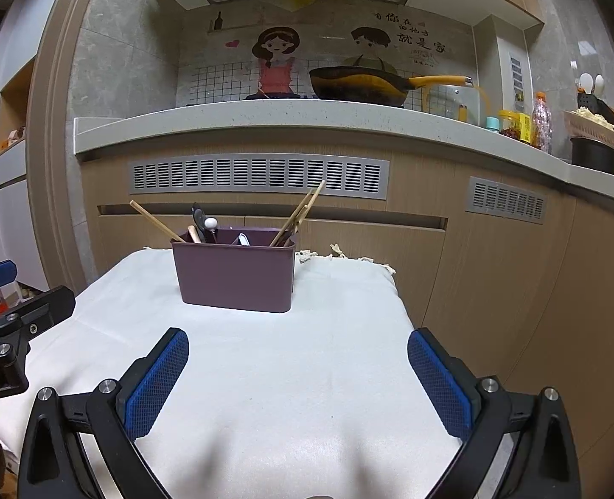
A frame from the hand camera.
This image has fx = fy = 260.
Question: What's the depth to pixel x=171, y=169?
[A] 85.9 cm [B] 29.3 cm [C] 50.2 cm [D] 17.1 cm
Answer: C

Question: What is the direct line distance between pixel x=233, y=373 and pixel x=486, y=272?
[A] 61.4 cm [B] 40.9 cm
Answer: A

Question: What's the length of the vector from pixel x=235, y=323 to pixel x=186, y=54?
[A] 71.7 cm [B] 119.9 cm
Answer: B

